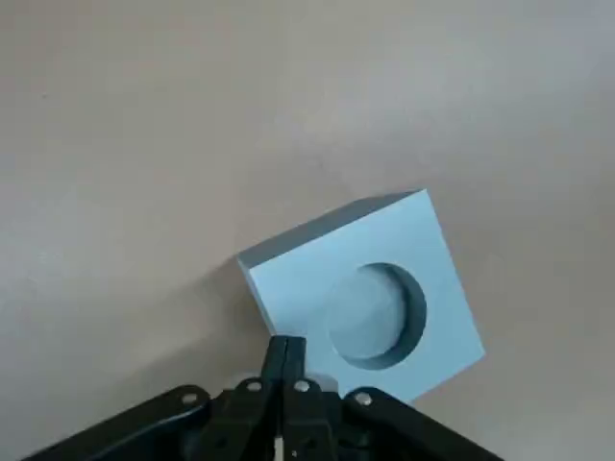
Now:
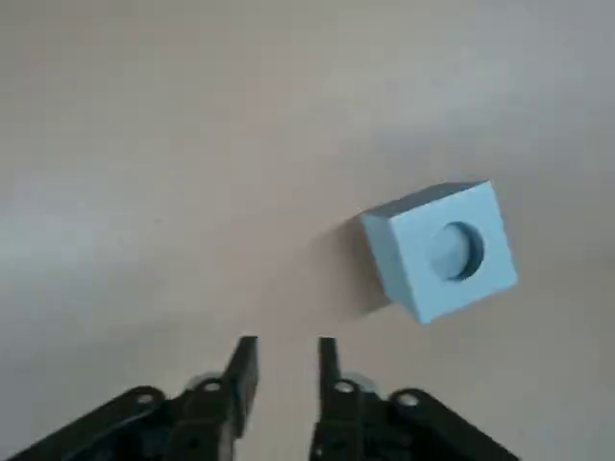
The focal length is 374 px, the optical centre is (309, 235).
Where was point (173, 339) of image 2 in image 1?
out of view
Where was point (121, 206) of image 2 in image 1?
out of view
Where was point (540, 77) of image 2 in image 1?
[486, 37]
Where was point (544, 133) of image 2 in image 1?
[499, 116]
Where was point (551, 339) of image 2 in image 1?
[537, 406]
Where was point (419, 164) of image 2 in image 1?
[323, 171]
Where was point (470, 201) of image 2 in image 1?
[395, 225]
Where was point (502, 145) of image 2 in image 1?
[443, 136]
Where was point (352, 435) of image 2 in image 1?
on the gripper
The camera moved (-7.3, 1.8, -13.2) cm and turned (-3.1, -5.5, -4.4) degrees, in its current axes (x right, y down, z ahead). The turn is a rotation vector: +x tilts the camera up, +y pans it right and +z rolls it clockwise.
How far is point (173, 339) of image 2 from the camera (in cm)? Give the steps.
Same point in image 1: out of view, so can't triangulate
Estimated depth ≈ 35.9 cm
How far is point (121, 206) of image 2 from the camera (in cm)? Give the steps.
Same point in image 1: out of view, so can't triangulate
Estimated depth ≈ 33.6 cm
